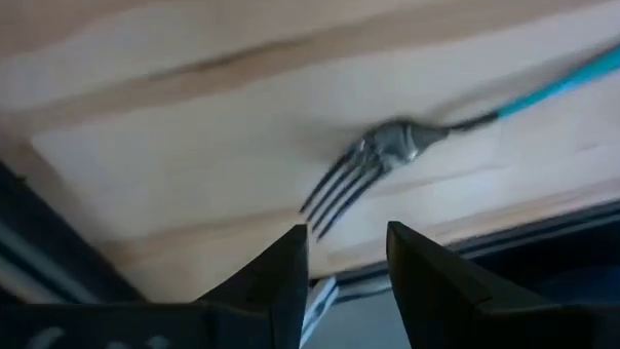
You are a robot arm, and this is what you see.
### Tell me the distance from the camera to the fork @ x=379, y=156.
16.0cm

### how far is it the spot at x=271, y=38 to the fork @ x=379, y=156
7.4cm

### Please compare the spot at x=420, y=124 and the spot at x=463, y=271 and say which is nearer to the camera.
the spot at x=463, y=271

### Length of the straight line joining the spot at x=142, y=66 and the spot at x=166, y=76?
0.8cm

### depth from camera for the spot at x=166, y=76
12.2cm

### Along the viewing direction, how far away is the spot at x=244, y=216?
17.6cm

